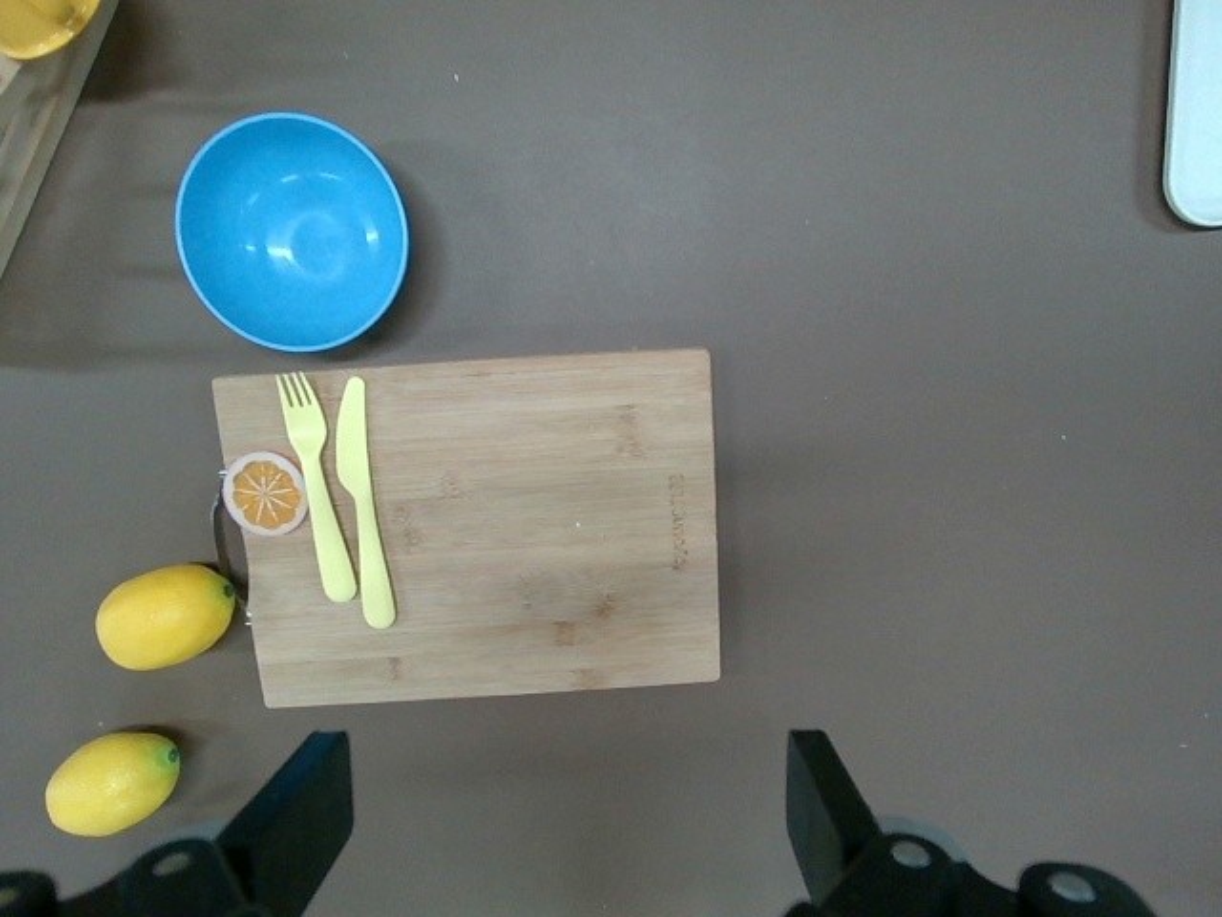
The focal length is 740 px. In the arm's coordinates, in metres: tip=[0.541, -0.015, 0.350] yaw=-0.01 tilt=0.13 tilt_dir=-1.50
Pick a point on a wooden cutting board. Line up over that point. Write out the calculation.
Wooden cutting board: at (545, 495)
Going straight down, the gripper lands at: (595, 447)
Offset right in the image ≈ -0.036 m
Offset up in the image ≈ -0.032 m
Image right, in the arm's axes = (cos(yaw), sin(yaw)) = (cos(-0.01), sin(-0.01)) = (1.000, -0.010)
Image up, in the arm's axes = (-sin(yaw), cos(yaw)) = (0.010, 1.000)
Move = offset right * image right + offset up * image up = -0.036 * (1.000, -0.010) + (-0.032) * (0.010, 1.000) = (-0.036, -0.032) m
New position = tip + move = (0.541, -0.015) + (-0.036, -0.032) = (0.505, -0.047) m
Length of the move = sqrt((-0.036)^2 + (-0.032)^2) = 0.048 m
Lined up before moving (within 0.02 m)? 0.048 >= 0.02, so no
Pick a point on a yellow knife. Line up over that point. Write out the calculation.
Yellow knife: at (350, 430)
Going straight down, the gripper lands at: (595, 447)
Offset right in the image ≈ -0.162 m
Offset up in the image ≈ 0.016 m
Image right, in the arm's axes = (cos(yaw), sin(yaw)) = (cos(-0.01), sin(-0.01)) = (1.000, -0.010)
Image up, in the arm's axes = (-sin(yaw), cos(yaw)) = (0.010, 1.000)
Move = offset right * image right + offset up * image up = -0.162 * (1.000, -0.010) + 0.016 * (0.010, 1.000) = (-0.162, 0.018) m
New position = tip + move = (0.541, -0.015) + (-0.162, 0.018) = (0.379, 0.003) m
Length of the move = sqrt((-0.162)^2 + 0.018^2) = 0.163 m
Lined up before moving (within 0.02 m)? 0.163 >= 0.02, so no
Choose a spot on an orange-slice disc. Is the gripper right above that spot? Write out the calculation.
Orange-slice disc: at (264, 488)
Going straight down, the gripper lands at: (595, 447)
Offset right in the image ≈ -0.223 m
Offset up in the image ≈ -0.020 m
Image right, in the arm's axes = (cos(yaw), sin(yaw)) = (cos(-0.01), sin(-0.01)) = (1.000, -0.010)
Image up, in the arm's axes = (-sin(yaw), cos(yaw)) = (0.010, 1.000)
Move = offset right * image right + offset up * image up = -0.223 * (1.000, -0.010) + (-0.020) * (0.010, 1.000) = (-0.223, -0.018) m
New position = tip + move = (0.541, -0.015) + (-0.223, -0.018) = (0.318, -0.033) m
Length of the move = sqrt((-0.223)^2 + (-0.018)^2) = 0.224 m
Lined up (within 0.02 m)? 0.224 >= 0.02, so no
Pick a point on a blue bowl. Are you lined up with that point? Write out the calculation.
Blue bowl: at (291, 220)
Going straight down, the gripper lands at: (595, 447)
Offset right in the image ≈ -0.187 m
Offset up in the image ≈ 0.151 m
Image right, in the arm's axes = (cos(yaw), sin(yaw)) = (cos(-0.01), sin(-0.01)) = (1.000, -0.010)
Image up, in the arm's axes = (-sin(yaw), cos(yaw)) = (0.010, 1.000)
Move = offset right * image right + offset up * image up = -0.187 * (1.000, -0.010) + 0.151 * (0.010, 1.000) = (-0.185, 0.153) m
New position = tip + move = (0.541, -0.015) + (-0.185, 0.153) = (0.356, 0.138) m
Length of the move = sqrt((-0.185)^2 + 0.153^2) = 0.240 m
Lined up (within 0.02 m)? 0.240 >= 0.02, so no
